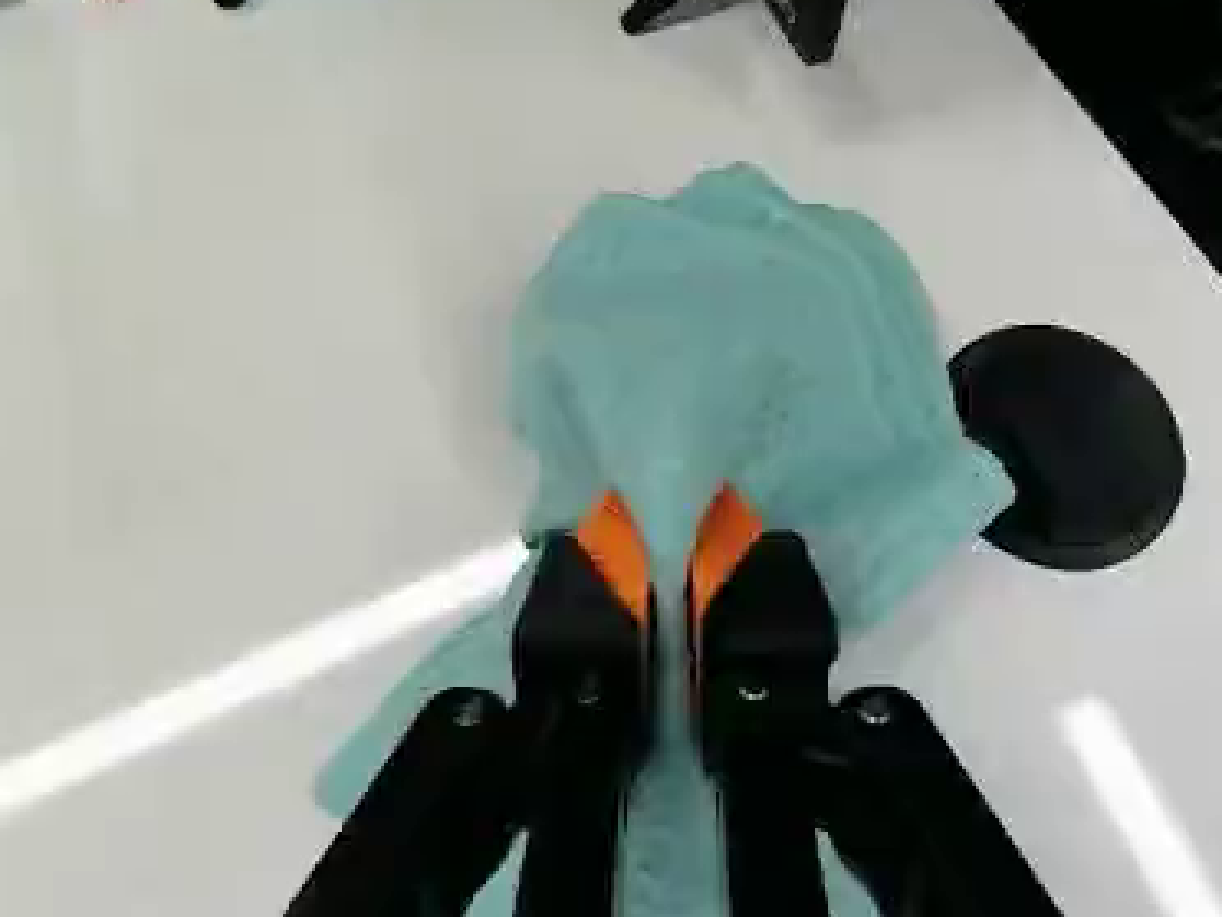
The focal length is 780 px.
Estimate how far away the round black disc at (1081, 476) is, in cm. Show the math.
True size: about 8.8 cm
Edge pixels: (1047, 328), (1103, 568)
Size in pixels = sqrt((1103 - 1047)^2 + (568 - 328)^2) = 246 px
Depth = focal length * true size / size in pixels = 780 * 8.8 / 246 = 27.9 cm
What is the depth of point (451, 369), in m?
0.299
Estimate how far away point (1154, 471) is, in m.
0.276
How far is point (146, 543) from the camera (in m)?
0.278
